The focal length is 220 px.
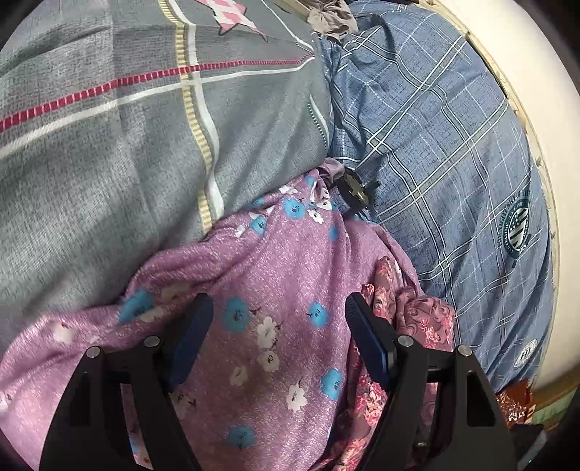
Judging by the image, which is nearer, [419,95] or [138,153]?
[138,153]

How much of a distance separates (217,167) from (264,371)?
14.6cm

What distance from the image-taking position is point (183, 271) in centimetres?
11.4

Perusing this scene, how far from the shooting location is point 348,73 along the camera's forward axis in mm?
271

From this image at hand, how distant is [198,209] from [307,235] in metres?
0.11

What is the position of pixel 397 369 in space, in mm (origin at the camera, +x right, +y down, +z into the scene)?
(42, 48, 62)

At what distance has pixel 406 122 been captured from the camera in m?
0.27

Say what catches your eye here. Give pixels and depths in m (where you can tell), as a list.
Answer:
- pillow [452,163]: 0.281 m
- sheet [283,290]: 0.172 m
- blanket [127,144]: 0.081 m
- clip [357,190]: 0.312 m
- small garment [416,315]

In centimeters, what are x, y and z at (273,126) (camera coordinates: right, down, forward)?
(-0.5, -9.9, 18.3)

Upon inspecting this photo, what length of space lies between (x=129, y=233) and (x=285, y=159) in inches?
6.12

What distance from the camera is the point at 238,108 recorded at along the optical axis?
0.14 metres

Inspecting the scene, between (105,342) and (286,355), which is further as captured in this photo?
(286,355)

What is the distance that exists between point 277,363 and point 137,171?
0.504ft

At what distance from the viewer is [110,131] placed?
0.234 ft

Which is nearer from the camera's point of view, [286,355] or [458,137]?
[286,355]

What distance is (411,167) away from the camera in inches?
12.01

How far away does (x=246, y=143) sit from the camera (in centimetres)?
16.0

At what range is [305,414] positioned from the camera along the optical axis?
0.14m
